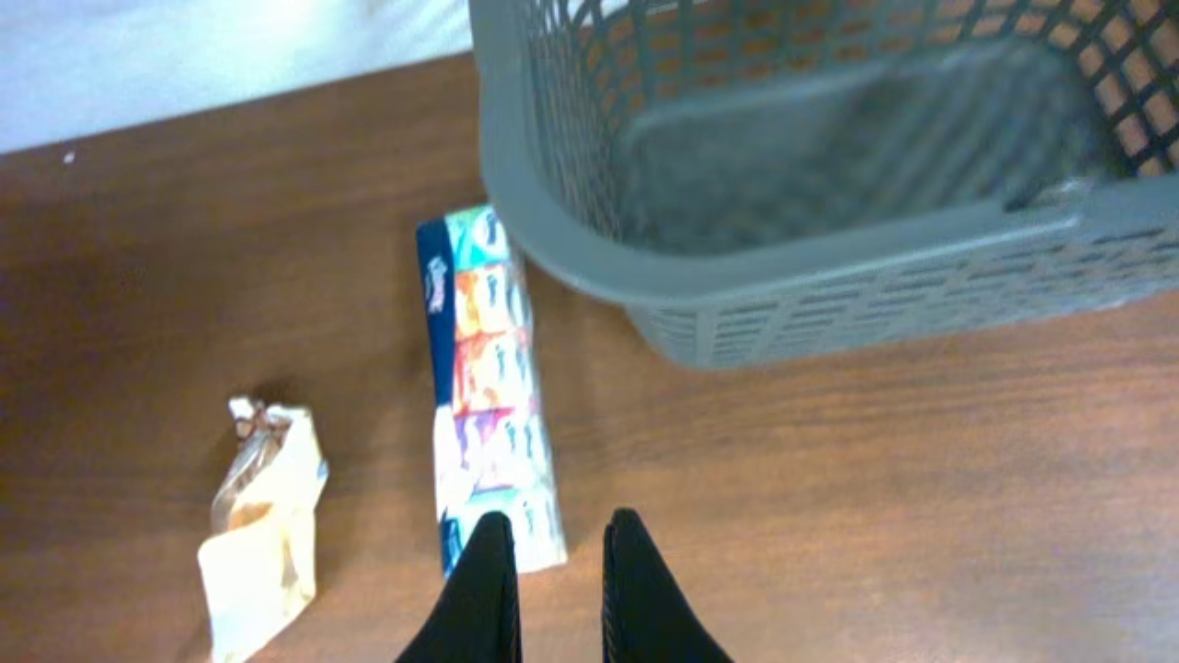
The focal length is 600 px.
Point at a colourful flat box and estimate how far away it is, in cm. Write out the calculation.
Location: (490, 398)
Edge pixels: (436, 399), (538, 383)
Span in the image = sqrt((538 - 436)^2 + (399 - 383)^2) = 103 px
Physical span ≈ 7.3 cm
Depth = focal length * physical span / span in the image = 600 * 7.3 / 103 = 42.5 cm
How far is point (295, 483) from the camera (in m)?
0.416
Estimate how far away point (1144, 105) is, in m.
0.407
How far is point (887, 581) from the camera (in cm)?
39.4
